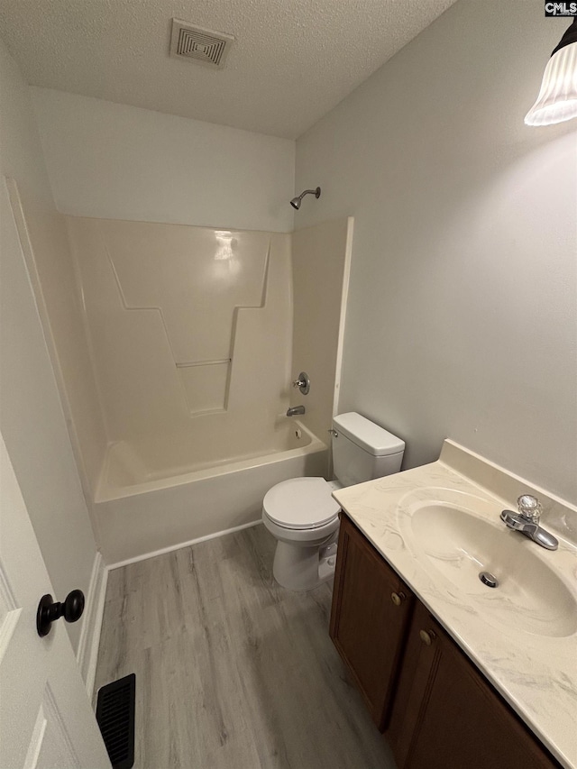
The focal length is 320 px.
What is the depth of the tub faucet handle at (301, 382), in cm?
231.8
